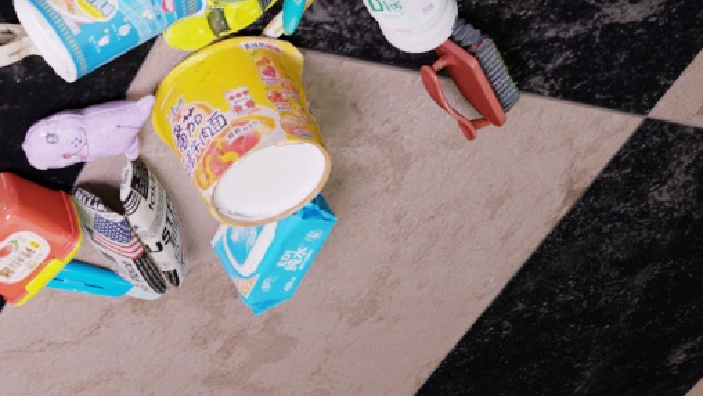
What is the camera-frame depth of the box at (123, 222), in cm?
114.2
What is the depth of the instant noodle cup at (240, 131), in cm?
106.4
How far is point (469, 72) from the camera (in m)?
1.166
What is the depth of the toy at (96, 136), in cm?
104.0
